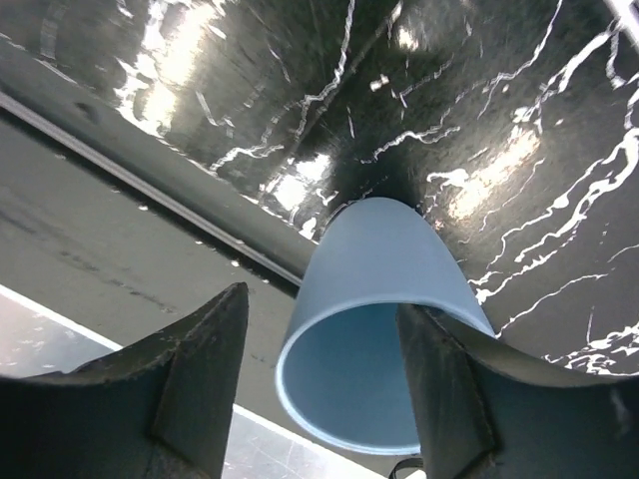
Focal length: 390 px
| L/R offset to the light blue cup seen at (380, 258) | right by 2.1 cm |
